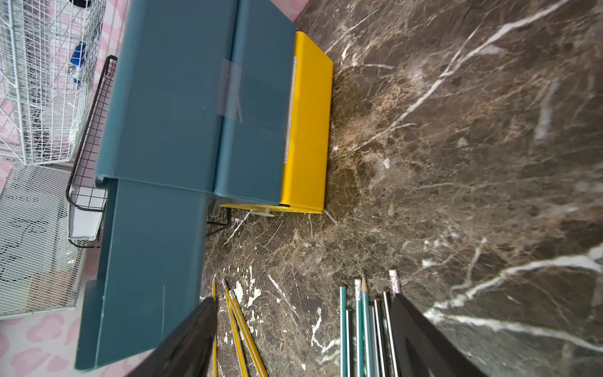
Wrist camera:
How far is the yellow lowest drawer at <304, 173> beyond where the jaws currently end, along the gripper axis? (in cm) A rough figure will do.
17 centimetres along the approach axis.
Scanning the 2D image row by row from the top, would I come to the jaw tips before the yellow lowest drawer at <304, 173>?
No.
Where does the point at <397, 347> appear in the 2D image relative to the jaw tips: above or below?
In the 2D image, the point at <397, 347> is below the jaw tips.
